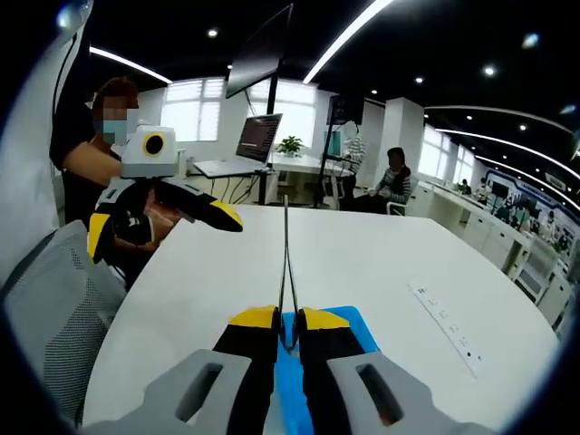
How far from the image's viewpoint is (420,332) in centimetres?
23.9

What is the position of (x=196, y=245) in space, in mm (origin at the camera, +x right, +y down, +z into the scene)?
(-228, 58, 417)

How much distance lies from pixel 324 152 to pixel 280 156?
1240mm

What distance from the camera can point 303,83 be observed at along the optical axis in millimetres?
3656

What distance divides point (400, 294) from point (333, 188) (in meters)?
2.10

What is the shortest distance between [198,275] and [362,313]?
30.9cm

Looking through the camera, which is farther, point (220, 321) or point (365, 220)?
point (365, 220)

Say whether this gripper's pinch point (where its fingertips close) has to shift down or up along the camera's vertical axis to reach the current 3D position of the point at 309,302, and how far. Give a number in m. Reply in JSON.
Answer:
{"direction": "down", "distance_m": 0.079}

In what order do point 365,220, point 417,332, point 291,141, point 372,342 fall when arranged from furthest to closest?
point 291,141 → point 365,220 → point 417,332 → point 372,342

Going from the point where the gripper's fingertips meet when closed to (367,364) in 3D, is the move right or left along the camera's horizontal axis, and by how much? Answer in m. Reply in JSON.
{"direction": "right", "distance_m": 0.023}

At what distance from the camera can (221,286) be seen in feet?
1.02

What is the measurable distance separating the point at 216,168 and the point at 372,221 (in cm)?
68.1

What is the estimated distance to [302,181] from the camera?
304.2 cm

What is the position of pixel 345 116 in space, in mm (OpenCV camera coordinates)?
(531, -1024, 1624)

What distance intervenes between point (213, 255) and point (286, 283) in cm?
17.6

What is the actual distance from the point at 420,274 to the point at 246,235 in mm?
481

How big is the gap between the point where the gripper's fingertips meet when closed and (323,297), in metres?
0.22

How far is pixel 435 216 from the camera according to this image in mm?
2464

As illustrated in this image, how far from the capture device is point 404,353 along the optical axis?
0.20 m

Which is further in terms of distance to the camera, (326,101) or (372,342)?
(326,101)

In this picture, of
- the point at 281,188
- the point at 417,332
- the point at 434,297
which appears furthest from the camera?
the point at 281,188

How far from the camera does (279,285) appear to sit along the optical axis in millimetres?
340

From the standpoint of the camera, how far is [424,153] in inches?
159.21

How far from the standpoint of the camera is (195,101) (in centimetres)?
352.0

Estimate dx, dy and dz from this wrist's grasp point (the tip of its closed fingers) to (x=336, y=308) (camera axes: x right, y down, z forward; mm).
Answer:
(57, 57, 110)

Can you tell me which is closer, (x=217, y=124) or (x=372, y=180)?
(x=217, y=124)

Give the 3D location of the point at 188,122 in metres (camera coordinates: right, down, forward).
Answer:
(-2.499, -2.375, 3.699)
